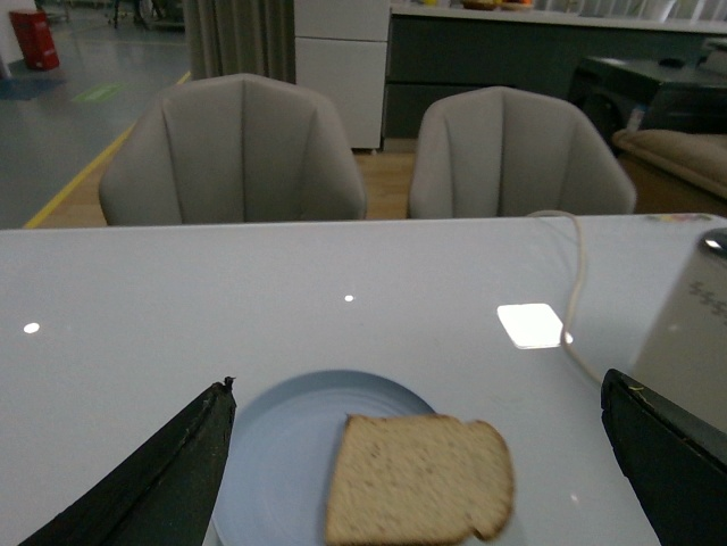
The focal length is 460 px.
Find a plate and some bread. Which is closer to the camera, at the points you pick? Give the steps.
Plate: pixel (286, 435), depth ≈ 39.9 cm
Bread: pixel (420, 478), depth ≈ 33.5 cm
Compare the depths: 33.5 < 39.9
Closer: bread
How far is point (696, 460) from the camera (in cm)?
7.4
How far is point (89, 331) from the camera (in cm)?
50.6
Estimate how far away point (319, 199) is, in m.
0.866
